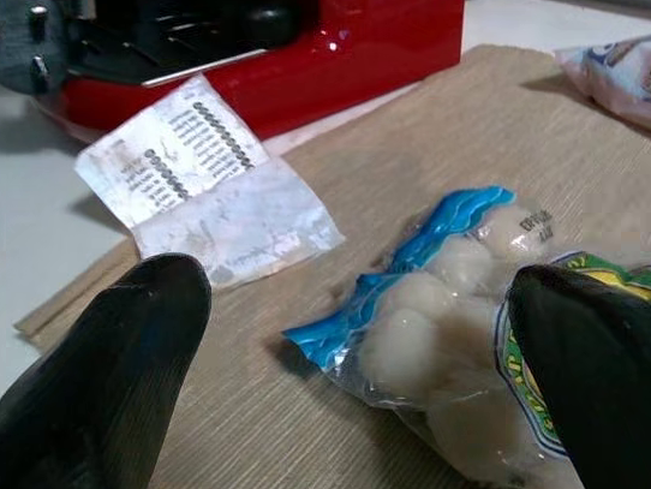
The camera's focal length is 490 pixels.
distance camera to point (578, 18): 38.0 cm
camera-to-point (491, 267) distance: 15.9 cm
camera-to-point (455, 407) distance: 12.0 cm
point (91, 16)-point (453, 129) closer to camera: point (91, 16)
